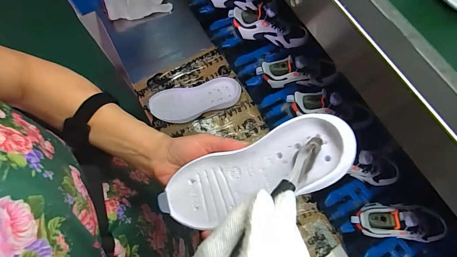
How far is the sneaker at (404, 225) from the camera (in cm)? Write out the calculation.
Opposite edges: (350, 217), (447, 227)
Physical size across the line of sight ≈ 20.2 cm
Apparent size = √((447 - 350)² + (227 - 217)²) = 98 px
Focal length ≈ 290 px
Depth = focal length × physical size / apparent size = 290 × 20.2 / 98 = 59.8 cm
